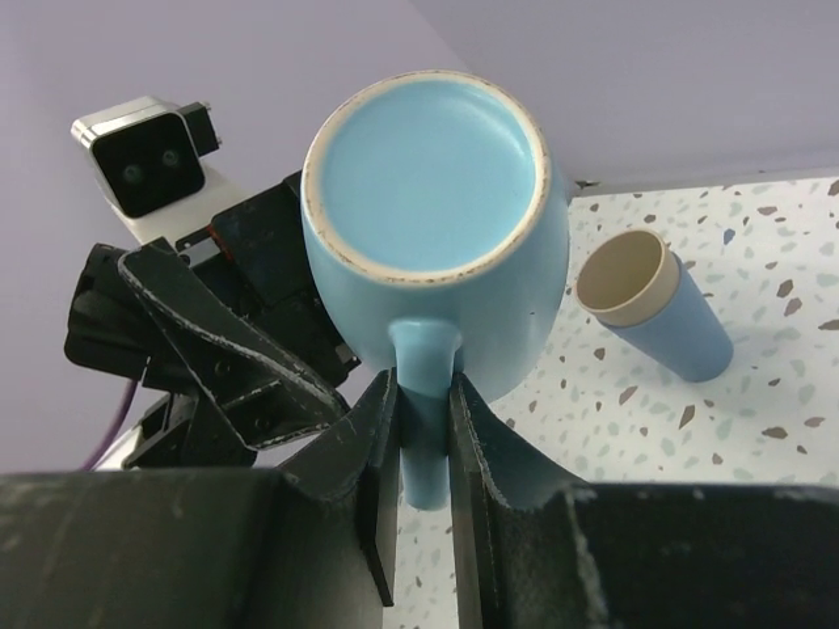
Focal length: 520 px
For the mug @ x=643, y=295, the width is 7 centimeters.
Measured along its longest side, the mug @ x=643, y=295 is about 17 centimeters.
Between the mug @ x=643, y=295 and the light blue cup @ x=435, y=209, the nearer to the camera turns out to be the light blue cup.
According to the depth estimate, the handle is 12 centimeters from the camera.
